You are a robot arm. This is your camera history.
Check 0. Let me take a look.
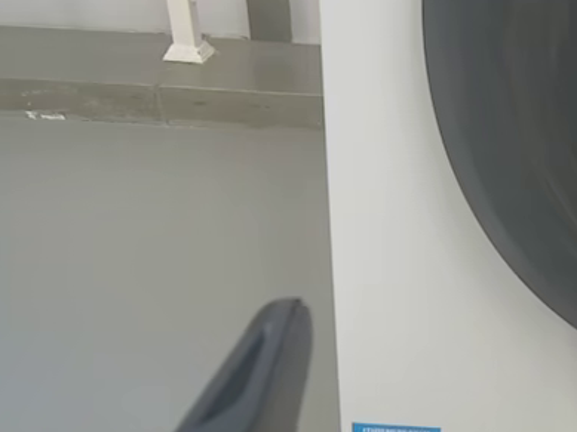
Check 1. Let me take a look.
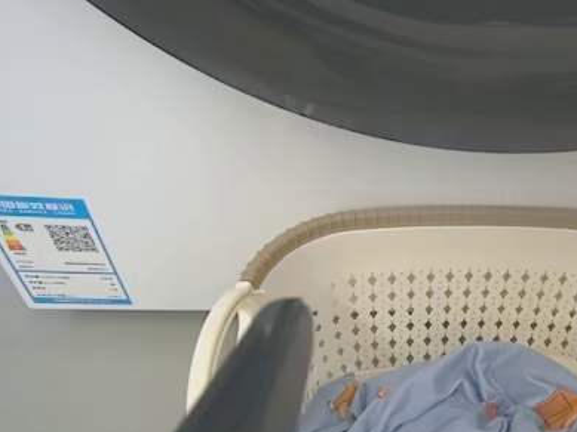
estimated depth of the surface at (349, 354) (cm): 49
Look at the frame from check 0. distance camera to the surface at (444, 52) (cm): 34
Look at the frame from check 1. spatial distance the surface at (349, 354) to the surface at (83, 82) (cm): 23
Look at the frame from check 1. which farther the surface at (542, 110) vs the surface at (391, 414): surface at (391, 414)
